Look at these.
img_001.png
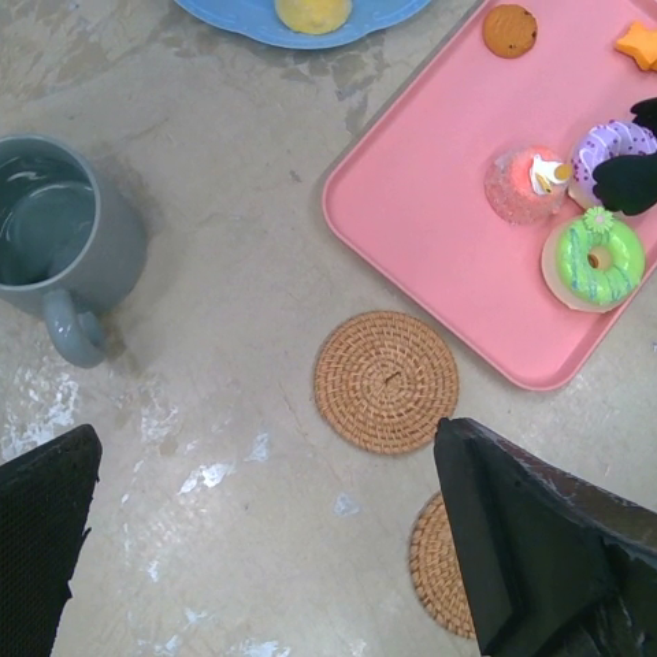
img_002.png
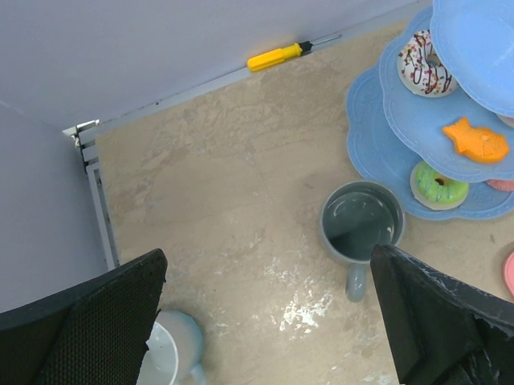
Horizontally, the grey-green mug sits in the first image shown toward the left.
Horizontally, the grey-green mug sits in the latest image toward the right.
